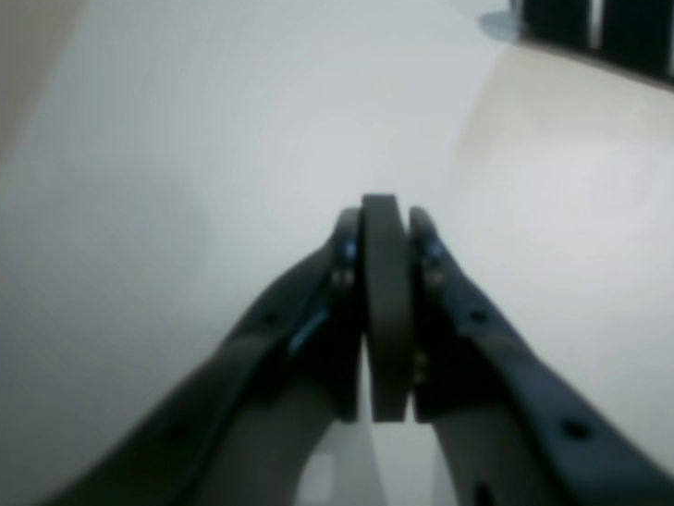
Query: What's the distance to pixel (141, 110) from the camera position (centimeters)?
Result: about 22.3 cm
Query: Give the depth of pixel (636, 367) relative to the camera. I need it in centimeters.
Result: about 15.4 cm
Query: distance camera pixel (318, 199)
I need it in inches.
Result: about 7.7 in
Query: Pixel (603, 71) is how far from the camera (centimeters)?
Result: about 17.3 cm
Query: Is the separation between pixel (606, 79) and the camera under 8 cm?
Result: no
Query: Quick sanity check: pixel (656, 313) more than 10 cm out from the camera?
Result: yes
